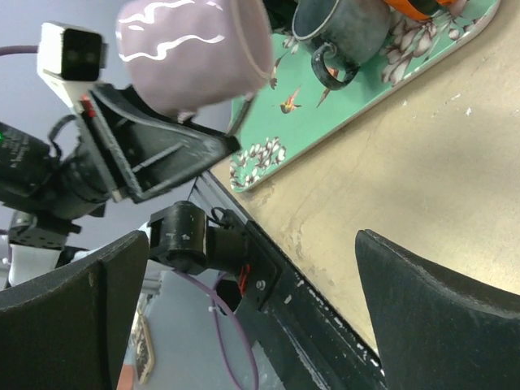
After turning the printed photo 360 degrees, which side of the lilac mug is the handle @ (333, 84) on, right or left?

Right.

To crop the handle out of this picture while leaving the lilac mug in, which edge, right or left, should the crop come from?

Right.

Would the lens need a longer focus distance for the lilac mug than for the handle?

No.

